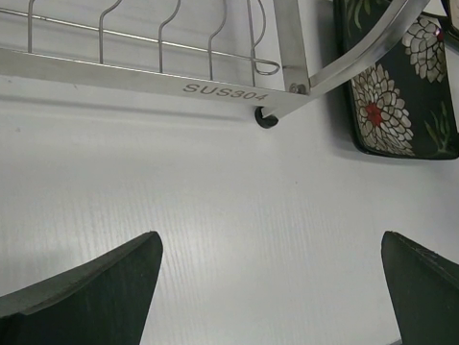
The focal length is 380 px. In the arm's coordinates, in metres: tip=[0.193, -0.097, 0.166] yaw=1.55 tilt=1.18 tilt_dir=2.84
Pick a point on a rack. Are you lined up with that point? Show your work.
Rack: at (29, 60)
Spot straight below the gripper: (150, 255)
Error right in the image ≈ -0.090 m
Error up in the image ≈ 0.097 m
Image right, in the arm's axes = (cos(yaw), sin(yaw)) = (cos(1.55), sin(1.55)) = (0.021, 1.000)
Image up, in the arm's axes = (-sin(yaw), cos(yaw)) = (-1.000, 0.021)
Move = error right × image right + error up × image up = -0.090 × (0.021, 1.000) + 0.097 × (-1.000, 0.021) = (-0.099, -0.088) m
Target = tip + move = (0.193, -0.097) + (-0.099, -0.088) = (0.094, -0.185) m
Distance to move = √((-0.099)² + (-0.088)²) = 0.132 m
Lined up (within 0.02 m)? 0.132 ≥ 0.02, so no
